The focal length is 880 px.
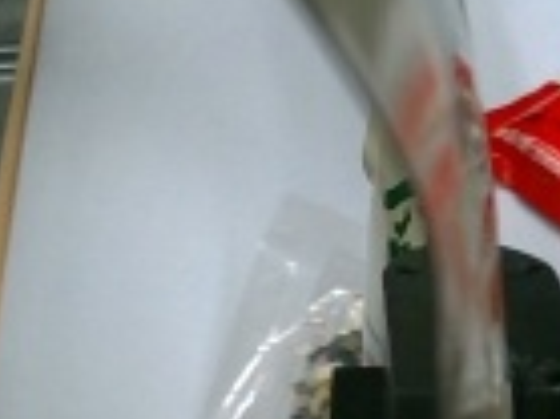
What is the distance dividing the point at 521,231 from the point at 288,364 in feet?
0.36

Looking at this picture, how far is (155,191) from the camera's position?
351 mm

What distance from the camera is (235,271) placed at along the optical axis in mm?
323

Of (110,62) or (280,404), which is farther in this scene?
(110,62)

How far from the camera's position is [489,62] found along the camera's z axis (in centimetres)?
38.6

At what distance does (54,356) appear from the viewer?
0.31 meters

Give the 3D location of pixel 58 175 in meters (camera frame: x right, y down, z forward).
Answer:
(-0.086, -0.013, 0.361)

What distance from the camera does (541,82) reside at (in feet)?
1.23

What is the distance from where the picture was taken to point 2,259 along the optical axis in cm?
34.8

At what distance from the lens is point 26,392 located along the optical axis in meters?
0.30

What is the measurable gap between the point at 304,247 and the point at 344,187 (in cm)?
5.6

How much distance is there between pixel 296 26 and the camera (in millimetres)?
413

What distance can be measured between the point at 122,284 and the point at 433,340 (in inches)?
9.81

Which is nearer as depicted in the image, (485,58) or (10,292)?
(10,292)

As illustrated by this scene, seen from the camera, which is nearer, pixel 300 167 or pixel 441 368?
pixel 441 368

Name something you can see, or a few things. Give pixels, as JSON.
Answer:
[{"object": "pouch", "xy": [421, 78]}]

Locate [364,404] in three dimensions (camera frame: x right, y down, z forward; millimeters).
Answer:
(9, 20, 88)

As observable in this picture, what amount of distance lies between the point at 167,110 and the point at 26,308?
4.19 inches
